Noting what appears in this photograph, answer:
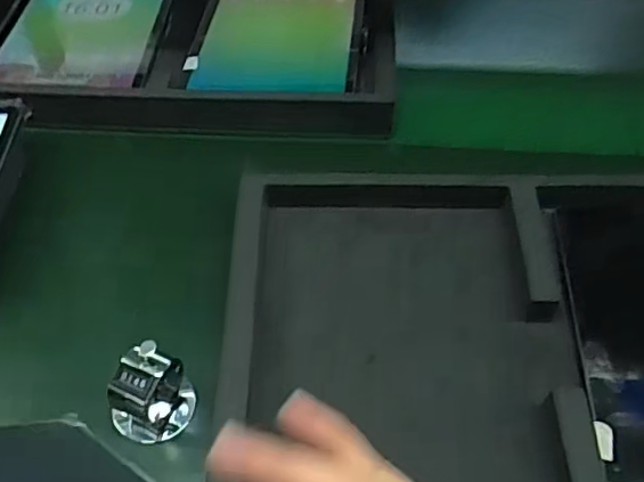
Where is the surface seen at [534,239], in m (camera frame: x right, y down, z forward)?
(0.155, 0.000, 0.475)

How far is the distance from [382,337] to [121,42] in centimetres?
44.4

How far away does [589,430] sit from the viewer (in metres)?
0.381

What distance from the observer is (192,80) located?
0.627m

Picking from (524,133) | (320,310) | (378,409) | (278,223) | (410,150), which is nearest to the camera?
(378,409)

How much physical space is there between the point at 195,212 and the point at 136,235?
5.1 centimetres

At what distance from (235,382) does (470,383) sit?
5.91 inches

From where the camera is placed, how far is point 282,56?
66.0 centimetres

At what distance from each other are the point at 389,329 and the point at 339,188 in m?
0.130

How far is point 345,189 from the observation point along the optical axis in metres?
0.508

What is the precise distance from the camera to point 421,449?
379mm

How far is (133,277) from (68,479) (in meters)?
0.237

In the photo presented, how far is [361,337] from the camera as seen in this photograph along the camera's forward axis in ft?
1.416

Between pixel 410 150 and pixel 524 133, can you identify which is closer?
pixel 410 150

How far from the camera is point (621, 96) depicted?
694 mm

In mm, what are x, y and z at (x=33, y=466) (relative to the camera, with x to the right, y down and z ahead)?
(-125, 98, 267)

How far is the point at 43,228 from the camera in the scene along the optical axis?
51.0 centimetres

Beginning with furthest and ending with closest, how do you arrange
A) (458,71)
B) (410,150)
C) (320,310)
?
(458,71)
(410,150)
(320,310)

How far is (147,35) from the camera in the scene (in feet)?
2.269

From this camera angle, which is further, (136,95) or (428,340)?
(136,95)

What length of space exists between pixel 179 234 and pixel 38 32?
332 mm

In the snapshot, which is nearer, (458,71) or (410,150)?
(410,150)

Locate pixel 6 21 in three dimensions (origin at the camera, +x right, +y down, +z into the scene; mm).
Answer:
(-337, -234, 694)
